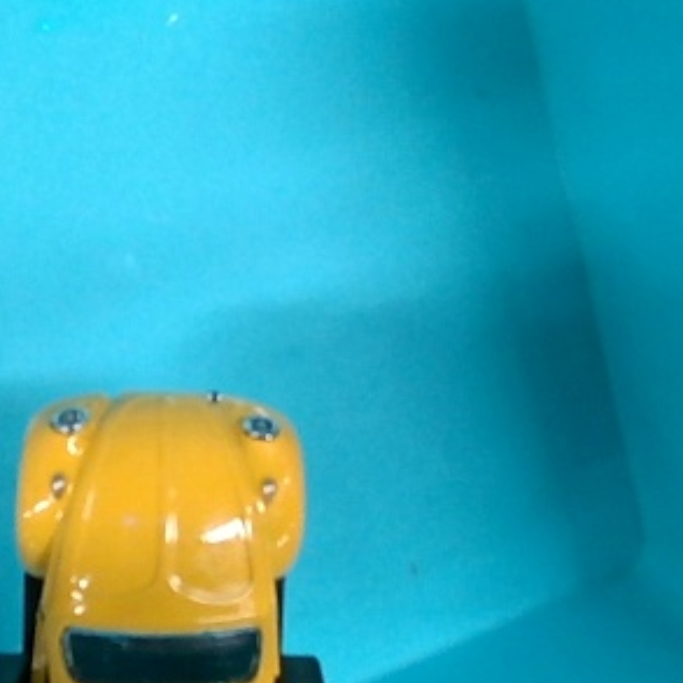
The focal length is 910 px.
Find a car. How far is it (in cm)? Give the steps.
Position in the image: (162, 502)
Edges: (31, 663), (278, 663)
Size in pixels = 278 - 31 = 247 px
Real size ≈ 3.9 cm
Distance = focal length × real size / size in pixels = 910 × 3.9 / 247 = 14.4 cm
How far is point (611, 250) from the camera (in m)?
0.223
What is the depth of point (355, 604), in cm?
26.9
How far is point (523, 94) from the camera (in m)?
0.218
